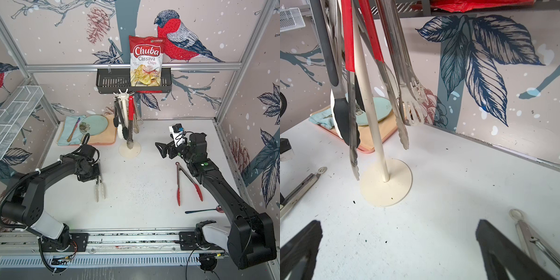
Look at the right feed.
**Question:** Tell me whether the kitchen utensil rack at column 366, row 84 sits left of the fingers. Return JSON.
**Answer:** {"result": true}

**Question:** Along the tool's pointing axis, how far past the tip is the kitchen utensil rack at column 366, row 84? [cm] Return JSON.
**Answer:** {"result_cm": 21.3}

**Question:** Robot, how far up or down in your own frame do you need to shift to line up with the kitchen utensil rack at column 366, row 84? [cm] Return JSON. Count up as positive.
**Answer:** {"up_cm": 4.5}

